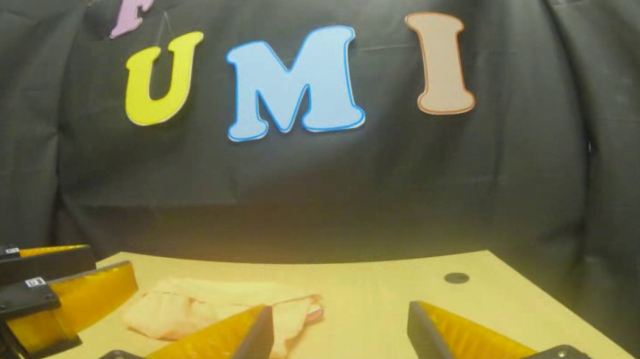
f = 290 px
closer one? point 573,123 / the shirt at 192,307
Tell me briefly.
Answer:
The shirt at 192,307.
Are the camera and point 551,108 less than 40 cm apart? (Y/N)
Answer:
N
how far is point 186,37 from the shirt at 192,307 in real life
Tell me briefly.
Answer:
Approximately 83.1 cm.
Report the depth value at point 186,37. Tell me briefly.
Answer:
About 72.0 cm.
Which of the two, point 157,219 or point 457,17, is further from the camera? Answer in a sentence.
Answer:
Point 157,219 lies farther out.
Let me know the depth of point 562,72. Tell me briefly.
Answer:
Roughly 50.1 cm from the viewpoint.
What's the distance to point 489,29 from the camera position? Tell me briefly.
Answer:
57.9 cm, roughly.
